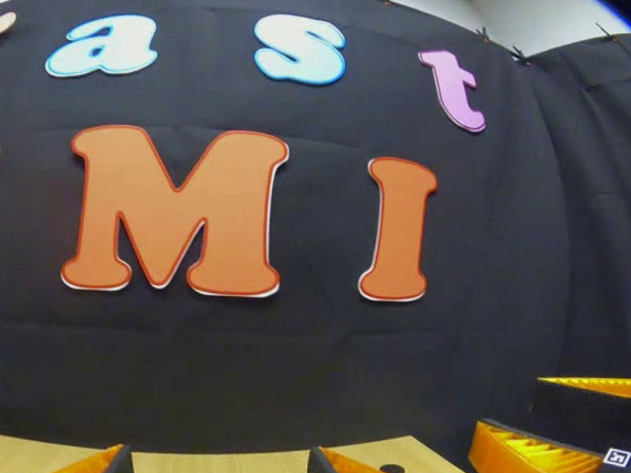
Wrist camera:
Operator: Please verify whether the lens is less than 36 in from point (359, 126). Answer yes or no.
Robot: Yes
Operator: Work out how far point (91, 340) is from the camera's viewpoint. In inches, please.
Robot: 19.0 in
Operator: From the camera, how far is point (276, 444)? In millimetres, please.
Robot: 625 mm
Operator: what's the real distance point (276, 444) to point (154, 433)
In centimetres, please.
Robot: 26.6 cm
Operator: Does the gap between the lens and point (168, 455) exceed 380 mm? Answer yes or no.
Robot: Yes
